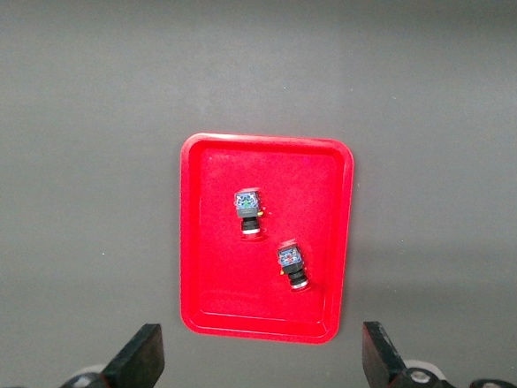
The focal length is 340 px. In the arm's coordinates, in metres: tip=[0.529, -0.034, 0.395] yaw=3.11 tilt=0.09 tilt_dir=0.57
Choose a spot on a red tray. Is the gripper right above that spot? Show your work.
Red tray: at (236, 293)
Where the gripper would land: (298, 219)
Gap right in the image ≈ -0.109 m
Gap up in the image ≈ -0.131 m
Image right, in the arm's axes = (cos(yaw), sin(yaw)) = (cos(3.11), sin(3.11)) = (-1.000, 0.032)
Image up, in the arm's axes = (-sin(yaw), cos(yaw)) = (-0.032, -1.000)
Move = gap right · image right + gap up · image up = -0.109 · (-1.000, 0.032) + (-0.131) · (-0.032, -1.000) = (0.113, 0.128) m
New position = tip + move = (0.529, -0.034) + (0.113, 0.128) = (0.642, 0.094) m
Length of the move = √(0.113² + 0.128²) = 0.171 m
Lined up (within 0.02 m)? 0.171 ≥ 0.02, so no
